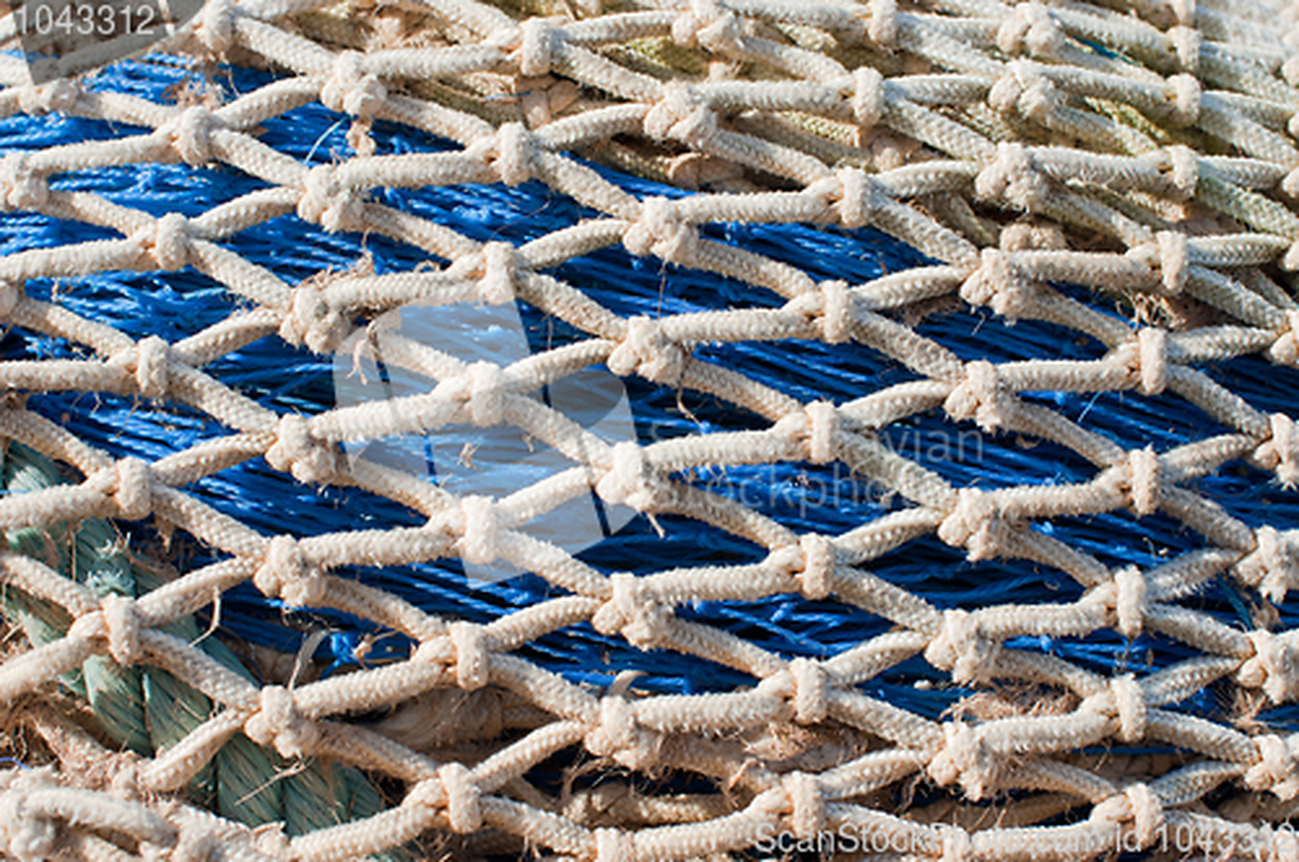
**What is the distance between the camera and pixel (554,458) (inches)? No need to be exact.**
15 in

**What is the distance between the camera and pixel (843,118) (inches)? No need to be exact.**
15 in

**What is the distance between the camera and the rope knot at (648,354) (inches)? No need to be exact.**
14 in

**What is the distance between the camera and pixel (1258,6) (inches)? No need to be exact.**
18 in

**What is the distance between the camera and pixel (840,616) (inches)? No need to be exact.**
15 in

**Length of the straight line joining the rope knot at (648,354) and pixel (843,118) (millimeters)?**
80 mm

